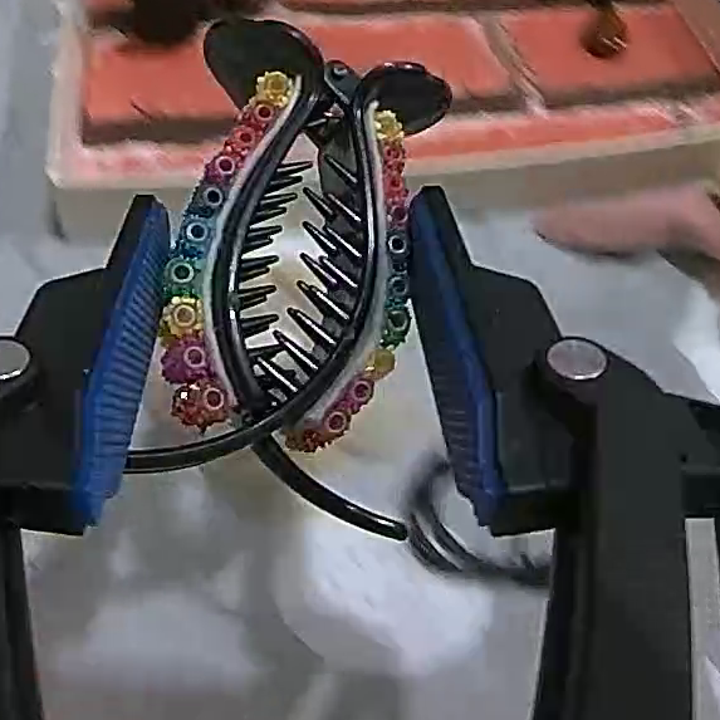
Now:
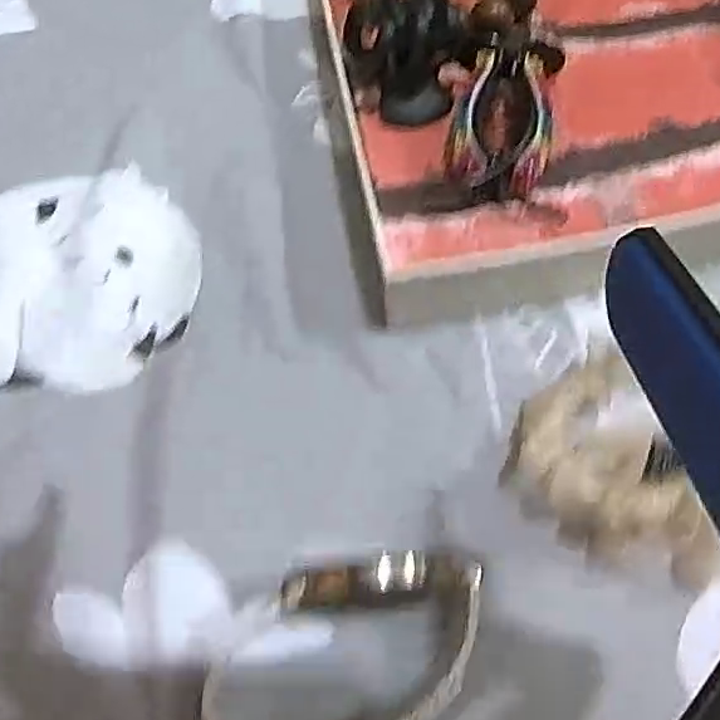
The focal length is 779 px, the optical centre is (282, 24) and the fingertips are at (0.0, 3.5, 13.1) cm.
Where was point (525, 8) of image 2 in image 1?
out of view
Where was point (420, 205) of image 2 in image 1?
[124, 138]
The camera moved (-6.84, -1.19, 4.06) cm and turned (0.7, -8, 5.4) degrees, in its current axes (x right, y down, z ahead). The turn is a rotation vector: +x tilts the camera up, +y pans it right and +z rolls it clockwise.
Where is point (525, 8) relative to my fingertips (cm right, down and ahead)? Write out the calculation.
Same point in image 1: out of view, so can't triangulate
Estimated depth ≈ 35.5 cm
Right of the camera ≈ 11.5 cm
Down from the camera ≈ -0.8 cm
Offset = (right, down, depth) − fingertips = (11.5, -0.8, 35.5) − (0.0, 3.5, 13.1) = (11.5, -4.3, 22.4) cm
Is that point where the fingertips would close? no
